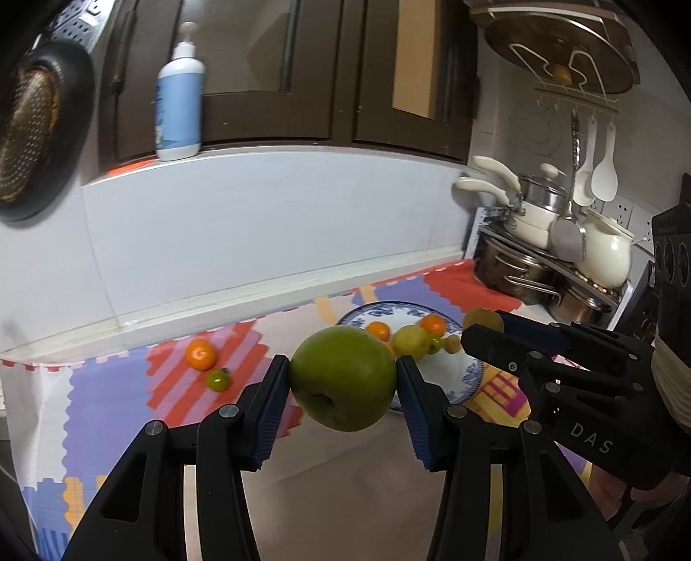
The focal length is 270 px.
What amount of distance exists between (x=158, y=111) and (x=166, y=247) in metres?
0.173

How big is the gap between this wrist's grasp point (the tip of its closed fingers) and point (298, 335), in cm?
25.4

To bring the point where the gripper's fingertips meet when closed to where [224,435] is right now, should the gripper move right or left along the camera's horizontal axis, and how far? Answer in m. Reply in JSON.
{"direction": "left", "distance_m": 0.033}

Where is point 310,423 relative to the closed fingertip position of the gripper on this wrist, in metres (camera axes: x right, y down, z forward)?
(-0.034, 0.104, 0.128)

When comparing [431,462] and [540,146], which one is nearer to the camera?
[431,462]

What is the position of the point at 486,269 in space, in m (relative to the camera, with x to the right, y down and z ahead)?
(0.332, -0.054, 0.550)

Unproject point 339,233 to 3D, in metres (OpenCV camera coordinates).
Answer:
(-0.005, -0.094, 0.411)

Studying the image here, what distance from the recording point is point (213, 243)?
0.312 metres

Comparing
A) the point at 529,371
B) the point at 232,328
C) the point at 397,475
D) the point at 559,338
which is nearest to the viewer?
the point at 529,371

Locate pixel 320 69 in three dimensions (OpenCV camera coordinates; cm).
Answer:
(-3.4, -35.2, 30.6)

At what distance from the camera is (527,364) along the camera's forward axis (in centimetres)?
9.4

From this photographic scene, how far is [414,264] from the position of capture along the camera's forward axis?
0.524 meters

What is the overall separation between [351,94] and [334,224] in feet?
0.768

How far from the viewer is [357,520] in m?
0.170

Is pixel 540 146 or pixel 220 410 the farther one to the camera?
pixel 540 146

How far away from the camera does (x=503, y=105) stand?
433mm

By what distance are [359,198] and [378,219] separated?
58 mm

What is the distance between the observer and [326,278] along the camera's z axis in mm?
432

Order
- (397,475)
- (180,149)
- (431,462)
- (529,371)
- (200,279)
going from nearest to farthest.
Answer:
(431,462) < (529,371) < (397,475) < (180,149) < (200,279)

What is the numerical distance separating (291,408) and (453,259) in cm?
49.9

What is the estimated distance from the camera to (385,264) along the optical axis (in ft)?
1.609

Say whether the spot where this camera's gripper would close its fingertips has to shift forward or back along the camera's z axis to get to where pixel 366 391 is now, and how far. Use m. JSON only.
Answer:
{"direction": "back", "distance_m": 0.036}

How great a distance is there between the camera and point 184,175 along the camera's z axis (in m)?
0.248

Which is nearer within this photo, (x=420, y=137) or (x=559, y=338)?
(x=559, y=338)

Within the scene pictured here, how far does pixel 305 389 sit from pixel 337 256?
349 millimetres

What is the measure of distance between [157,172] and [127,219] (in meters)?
0.068

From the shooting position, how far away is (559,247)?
0.391 meters
